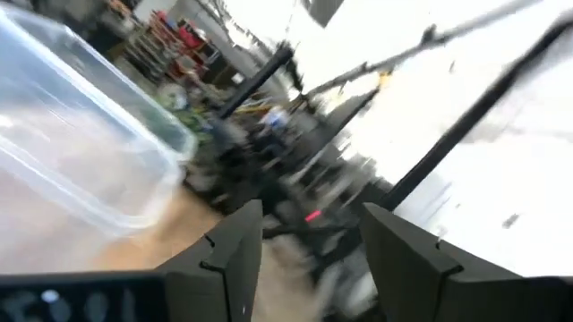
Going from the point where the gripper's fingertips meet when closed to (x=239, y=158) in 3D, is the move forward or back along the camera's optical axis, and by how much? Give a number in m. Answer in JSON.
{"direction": "forward", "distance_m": 0.633}

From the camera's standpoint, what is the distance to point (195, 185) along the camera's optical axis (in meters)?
0.624

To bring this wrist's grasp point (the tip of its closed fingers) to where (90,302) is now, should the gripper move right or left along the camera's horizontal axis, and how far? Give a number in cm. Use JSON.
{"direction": "left", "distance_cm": 3.5}

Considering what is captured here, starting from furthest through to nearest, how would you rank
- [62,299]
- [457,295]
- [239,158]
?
1. [239,158]
2. [457,295]
3. [62,299]

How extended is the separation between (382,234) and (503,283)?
4.1cm

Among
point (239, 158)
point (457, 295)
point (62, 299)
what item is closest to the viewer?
point (62, 299)

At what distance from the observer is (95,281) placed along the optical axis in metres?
0.035

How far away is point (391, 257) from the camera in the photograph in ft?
0.267

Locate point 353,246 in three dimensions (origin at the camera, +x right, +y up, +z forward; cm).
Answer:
(17.2, -22.1, 77.6)

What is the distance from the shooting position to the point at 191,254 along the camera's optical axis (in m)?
0.065

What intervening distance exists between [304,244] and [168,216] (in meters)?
0.450

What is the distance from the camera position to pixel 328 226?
2.663 feet

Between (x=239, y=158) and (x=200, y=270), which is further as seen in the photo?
(x=239, y=158)

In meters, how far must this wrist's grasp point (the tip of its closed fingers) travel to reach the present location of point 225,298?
0.056

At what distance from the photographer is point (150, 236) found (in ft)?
1.303

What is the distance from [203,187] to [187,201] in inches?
3.45

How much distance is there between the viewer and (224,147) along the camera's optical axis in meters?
0.748

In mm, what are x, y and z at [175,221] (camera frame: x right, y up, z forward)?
(-185, -94, 474)

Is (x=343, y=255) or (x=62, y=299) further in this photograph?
(x=343, y=255)

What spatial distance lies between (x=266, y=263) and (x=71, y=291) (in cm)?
62.1

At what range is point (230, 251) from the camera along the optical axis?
0.218 feet

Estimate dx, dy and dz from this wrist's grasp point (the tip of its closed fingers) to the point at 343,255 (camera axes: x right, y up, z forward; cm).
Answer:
(13.6, -22.6, 66.7)

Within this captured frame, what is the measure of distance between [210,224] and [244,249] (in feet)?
1.688

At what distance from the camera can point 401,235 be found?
0.255 feet

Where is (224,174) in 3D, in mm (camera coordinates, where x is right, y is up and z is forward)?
(-157, -26, 703)
